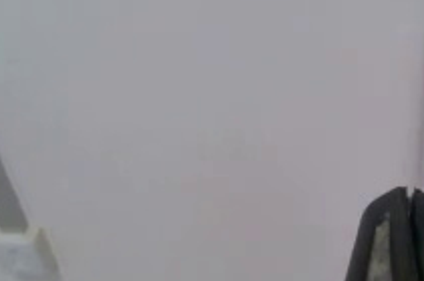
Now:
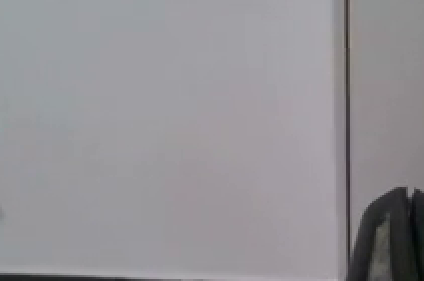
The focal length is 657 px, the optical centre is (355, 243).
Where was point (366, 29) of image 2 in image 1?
out of view
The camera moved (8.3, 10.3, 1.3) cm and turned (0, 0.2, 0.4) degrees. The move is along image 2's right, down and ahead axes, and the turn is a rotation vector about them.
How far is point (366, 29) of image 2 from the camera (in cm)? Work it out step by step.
Same point in image 1: out of view, so can't triangulate
Depth ≈ 47.0 cm
